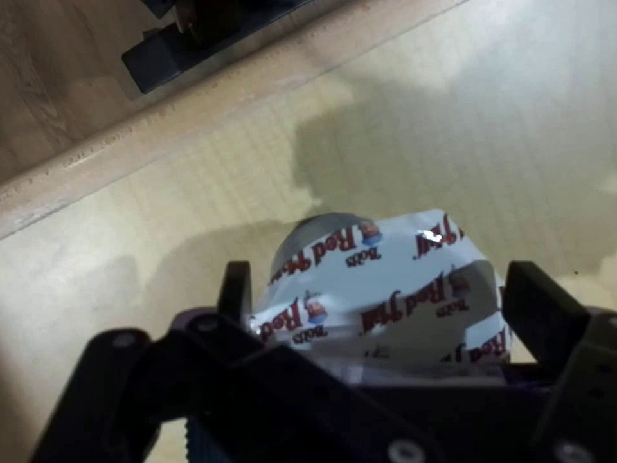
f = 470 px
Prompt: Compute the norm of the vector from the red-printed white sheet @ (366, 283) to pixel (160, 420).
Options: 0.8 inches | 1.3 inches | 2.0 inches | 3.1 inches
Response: 3.1 inches

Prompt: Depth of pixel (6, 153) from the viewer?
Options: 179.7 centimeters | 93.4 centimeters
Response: 93.4 centimeters

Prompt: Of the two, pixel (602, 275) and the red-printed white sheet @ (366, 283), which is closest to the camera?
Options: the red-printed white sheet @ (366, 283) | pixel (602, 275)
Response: the red-printed white sheet @ (366, 283)

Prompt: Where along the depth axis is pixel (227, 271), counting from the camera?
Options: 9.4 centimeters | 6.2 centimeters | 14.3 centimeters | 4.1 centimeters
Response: 14.3 centimeters

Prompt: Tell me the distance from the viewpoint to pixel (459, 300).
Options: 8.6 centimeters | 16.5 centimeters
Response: 16.5 centimeters

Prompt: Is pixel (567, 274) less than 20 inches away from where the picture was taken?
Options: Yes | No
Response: Yes

